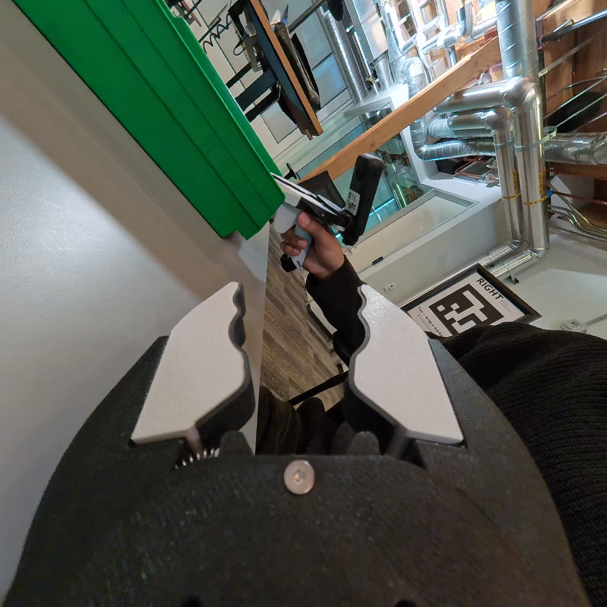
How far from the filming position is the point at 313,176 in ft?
8.934

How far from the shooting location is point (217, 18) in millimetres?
3063

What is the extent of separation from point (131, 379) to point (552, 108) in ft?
13.248

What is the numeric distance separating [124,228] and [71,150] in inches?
2.54

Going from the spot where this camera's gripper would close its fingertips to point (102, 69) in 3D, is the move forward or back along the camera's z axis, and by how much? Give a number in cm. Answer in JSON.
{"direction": "forward", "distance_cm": 9.6}

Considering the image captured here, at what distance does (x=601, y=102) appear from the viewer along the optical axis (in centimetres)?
220.8

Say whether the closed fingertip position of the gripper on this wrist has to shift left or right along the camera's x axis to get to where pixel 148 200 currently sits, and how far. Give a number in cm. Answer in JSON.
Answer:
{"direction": "left", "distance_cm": 14.3}

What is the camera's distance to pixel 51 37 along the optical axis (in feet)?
0.747

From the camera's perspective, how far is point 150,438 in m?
0.060

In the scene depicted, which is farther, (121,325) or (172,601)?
(121,325)

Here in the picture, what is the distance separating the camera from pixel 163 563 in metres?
0.040

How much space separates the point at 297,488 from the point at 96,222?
20.3cm

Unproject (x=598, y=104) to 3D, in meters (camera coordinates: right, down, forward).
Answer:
(2.580, -1.739, 2.228)

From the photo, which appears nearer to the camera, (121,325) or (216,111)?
(121,325)

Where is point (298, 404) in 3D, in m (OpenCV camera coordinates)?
(-0.020, 0.412, 1.042)

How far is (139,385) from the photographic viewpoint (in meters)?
0.073

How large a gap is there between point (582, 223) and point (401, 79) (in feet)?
9.888

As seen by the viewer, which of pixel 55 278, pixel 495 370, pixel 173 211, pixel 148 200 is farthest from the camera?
pixel 495 370

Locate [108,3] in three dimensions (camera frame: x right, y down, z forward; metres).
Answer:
(-0.165, -0.254, 0.215)

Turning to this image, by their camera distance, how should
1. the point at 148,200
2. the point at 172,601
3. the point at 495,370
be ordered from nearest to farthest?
the point at 172,601
the point at 148,200
the point at 495,370

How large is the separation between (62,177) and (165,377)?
0.180 metres

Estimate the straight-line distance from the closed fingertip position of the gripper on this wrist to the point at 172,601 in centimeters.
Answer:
12.1

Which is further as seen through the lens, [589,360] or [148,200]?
[589,360]

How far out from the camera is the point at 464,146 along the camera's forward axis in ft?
9.942

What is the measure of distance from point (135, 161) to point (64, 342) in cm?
21.6

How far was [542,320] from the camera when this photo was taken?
236.2 cm

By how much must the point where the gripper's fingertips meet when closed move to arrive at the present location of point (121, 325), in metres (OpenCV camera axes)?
(-0.104, 0.022, 0.003)
